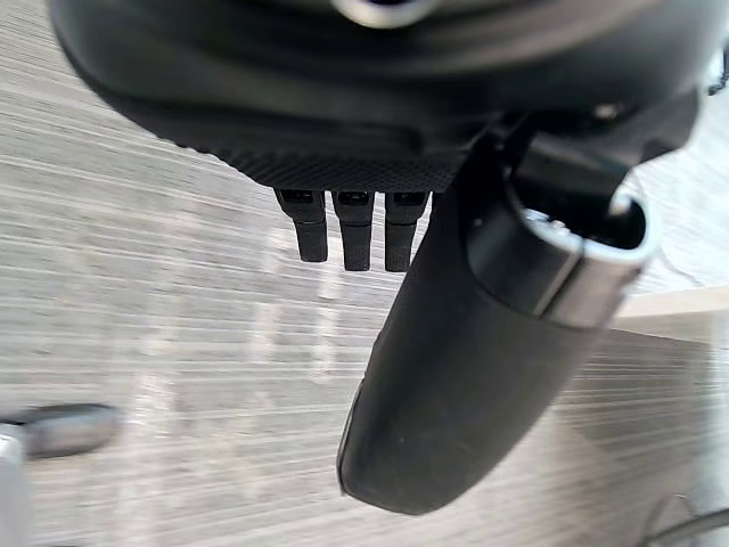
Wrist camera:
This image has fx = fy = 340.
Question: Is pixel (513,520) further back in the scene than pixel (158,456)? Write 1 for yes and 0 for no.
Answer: 1

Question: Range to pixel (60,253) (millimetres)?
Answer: 488 mm.

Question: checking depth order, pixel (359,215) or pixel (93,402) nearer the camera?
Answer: Pixel (359,215).

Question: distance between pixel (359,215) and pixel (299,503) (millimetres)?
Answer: 667 mm.

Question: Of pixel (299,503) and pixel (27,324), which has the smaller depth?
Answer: Pixel (27,324).

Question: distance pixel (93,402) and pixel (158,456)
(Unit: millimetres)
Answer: 123 mm.

